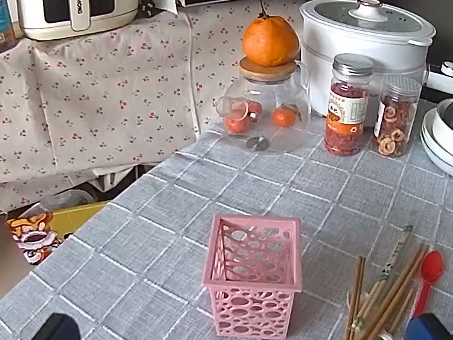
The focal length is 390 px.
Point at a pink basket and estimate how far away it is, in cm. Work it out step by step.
Pixel: (252, 261)
Endpoints: (249, 337), (255, 216)
Size in the image = √((255 - 249)² + (337 - 216)²) = 121 px
Physical size ≈ 11.5 cm
Depth = focal length × physical size / size in the image = 390 × 11.5 / 121 = 37.1 cm
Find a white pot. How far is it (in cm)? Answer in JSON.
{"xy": [392, 36], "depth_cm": 50.2}
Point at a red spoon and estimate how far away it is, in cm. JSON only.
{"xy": [431, 267], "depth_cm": 41.7}
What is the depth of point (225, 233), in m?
0.358
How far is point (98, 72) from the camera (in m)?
0.650
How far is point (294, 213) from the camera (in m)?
0.492
